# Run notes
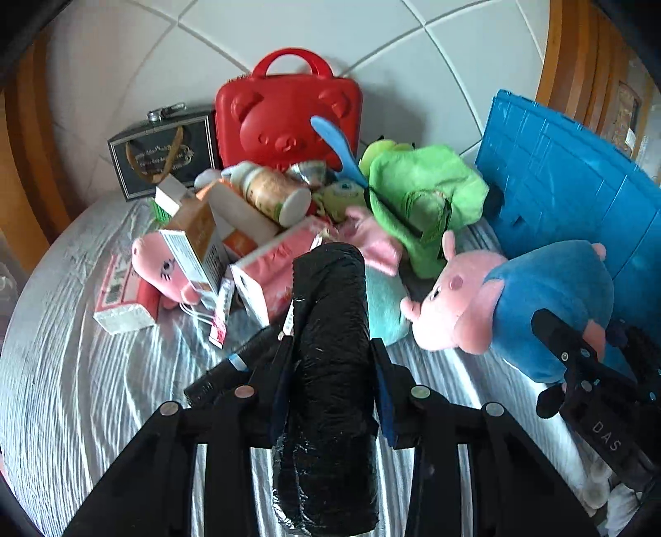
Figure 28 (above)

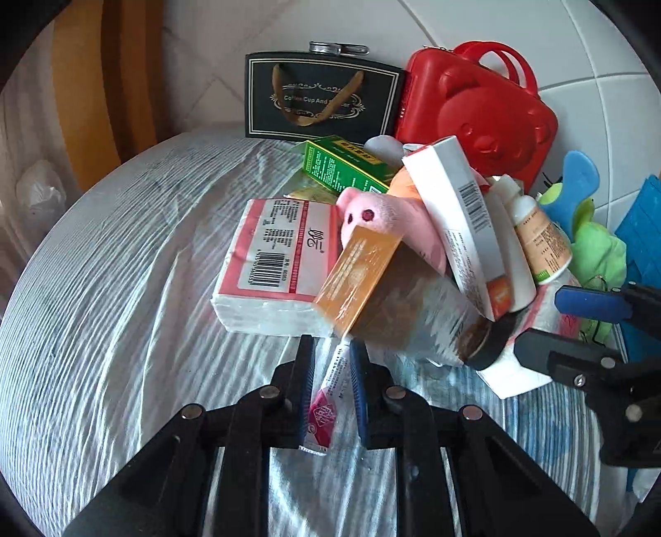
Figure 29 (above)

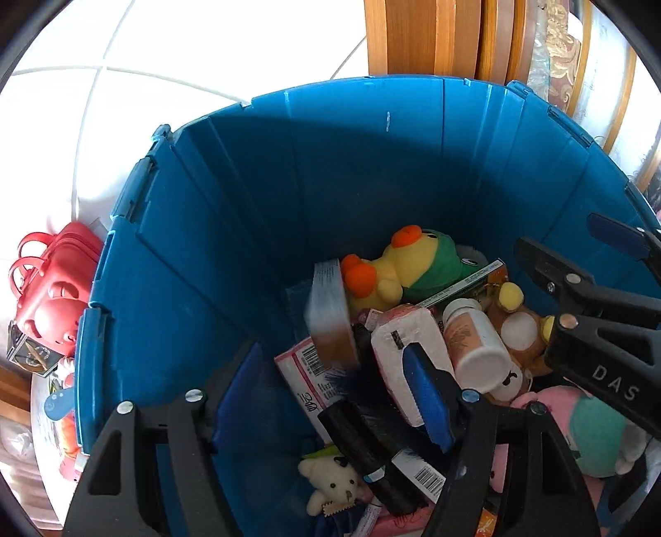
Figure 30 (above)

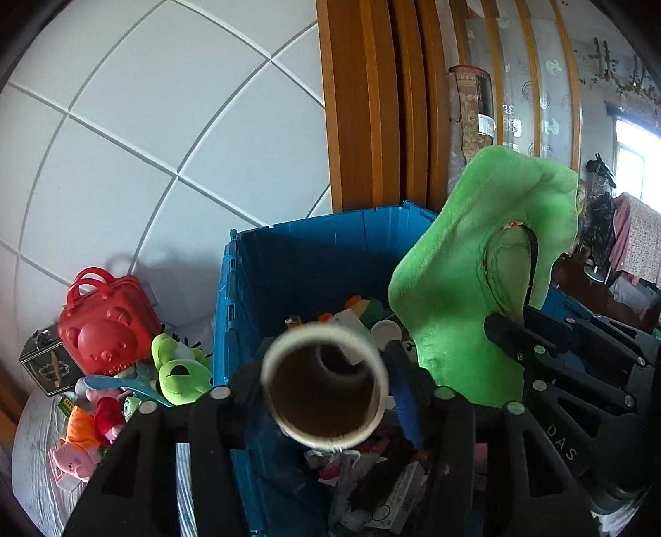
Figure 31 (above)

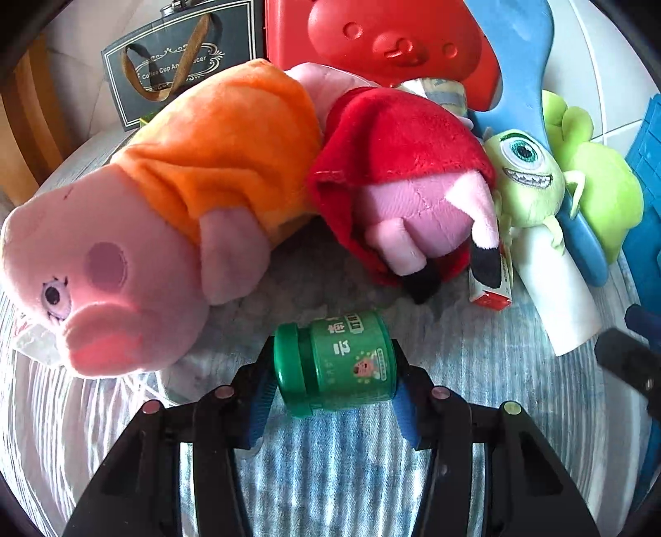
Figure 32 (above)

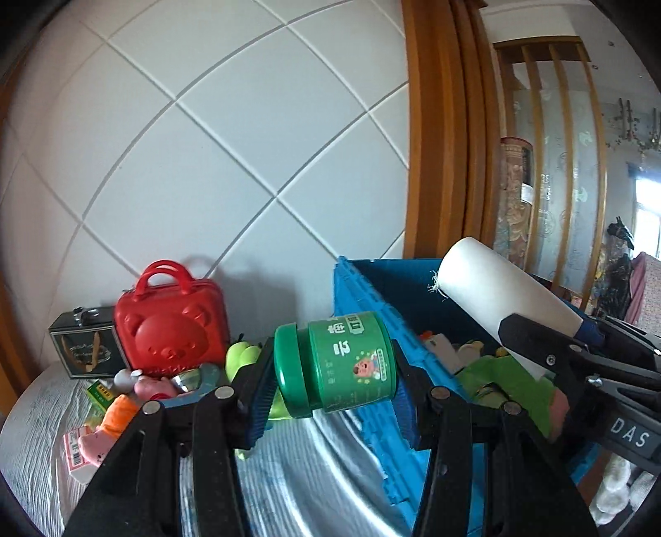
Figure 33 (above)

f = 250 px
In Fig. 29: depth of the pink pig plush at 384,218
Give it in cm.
From the look of it, the pink pig plush at 384,218 is 14.0 centimetres from the camera.
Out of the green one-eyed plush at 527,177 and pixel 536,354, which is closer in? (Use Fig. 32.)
Weighing the green one-eyed plush at 527,177 against pixel 536,354 for camera distance, the nearer is the green one-eyed plush at 527,177.
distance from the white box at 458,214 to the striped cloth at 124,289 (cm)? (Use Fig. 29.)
The 3D distance between the white box at 458,214 and the striped cloth at 124,289 comes to 29.4 centimetres.
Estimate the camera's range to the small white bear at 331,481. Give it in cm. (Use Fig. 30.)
The z-distance from the camera to the small white bear at 331,481 is 17.4 centimetres.
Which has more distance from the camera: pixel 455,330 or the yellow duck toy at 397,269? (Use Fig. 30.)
When the yellow duck toy at 397,269 and pixel 455,330 are compared by camera distance, the farther is the yellow duck toy at 397,269.
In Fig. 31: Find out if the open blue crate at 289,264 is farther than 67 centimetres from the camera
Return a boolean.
false
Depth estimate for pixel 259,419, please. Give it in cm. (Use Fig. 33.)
The z-distance from the camera to pixel 259,419 is 7.7 centimetres.
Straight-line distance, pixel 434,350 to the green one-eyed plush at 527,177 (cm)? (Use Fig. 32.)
The distance of pixel 434,350 from the green one-eyed plush at 527,177 is about 11.1 centimetres.
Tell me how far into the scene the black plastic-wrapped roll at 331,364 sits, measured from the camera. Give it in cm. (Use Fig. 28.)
The distance between the lens and the black plastic-wrapped roll at 331,364 is 10.3 centimetres.
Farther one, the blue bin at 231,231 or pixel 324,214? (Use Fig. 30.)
Looking at the blue bin at 231,231 and pixel 324,214, the one further back is pixel 324,214.
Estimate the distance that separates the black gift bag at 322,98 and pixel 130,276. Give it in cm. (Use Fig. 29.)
The distance separating the black gift bag at 322,98 and pixel 130,276 is roughly 38.3 centimetres.
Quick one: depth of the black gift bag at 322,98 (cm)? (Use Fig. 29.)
From where the picture was taken, the black gift bag at 322,98 is about 34.7 centimetres away.
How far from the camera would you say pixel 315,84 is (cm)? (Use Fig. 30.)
Pixel 315,84 has a depth from the camera of 17.5 centimetres.
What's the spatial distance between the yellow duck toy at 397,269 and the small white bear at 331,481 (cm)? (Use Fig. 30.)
Measured point to point, the yellow duck toy at 397,269 and the small white bear at 331,481 are 24.7 centimetres apart.
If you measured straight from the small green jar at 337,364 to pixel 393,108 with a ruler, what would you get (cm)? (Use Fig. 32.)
The vector from the small green jar at 337,364 to pixel 393,108 has a length of 10.7 centimetres.
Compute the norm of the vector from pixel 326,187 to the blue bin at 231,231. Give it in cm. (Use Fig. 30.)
The 3D distance between pixel 326,187 and the blue bin at 231,231 comes to 11.2 centimetres.
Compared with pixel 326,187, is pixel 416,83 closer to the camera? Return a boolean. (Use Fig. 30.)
true
